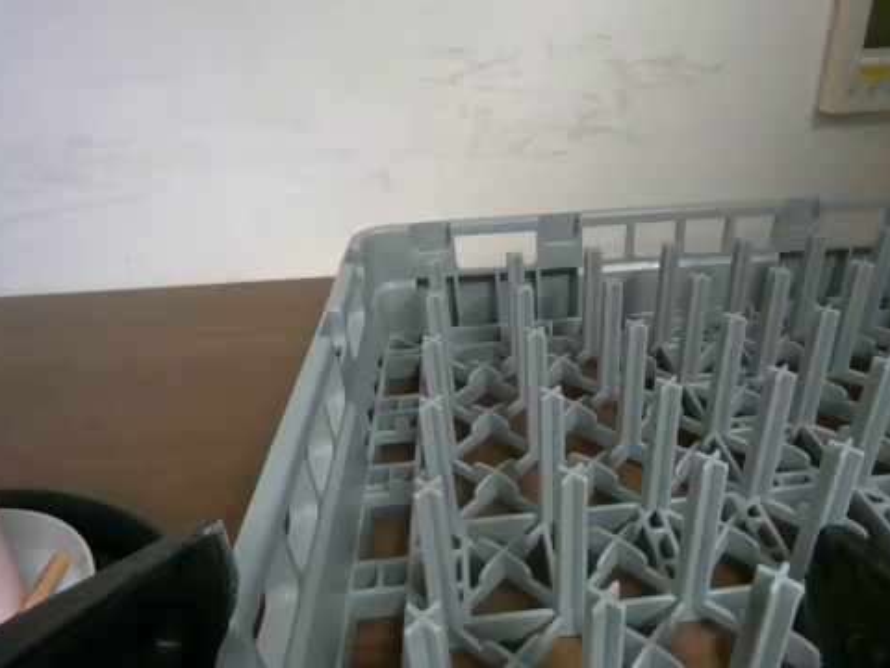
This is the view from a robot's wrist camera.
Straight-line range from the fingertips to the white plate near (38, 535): 316 millimeters.
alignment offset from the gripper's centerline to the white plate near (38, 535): Left 238 millimeters / down 142 millimeters.
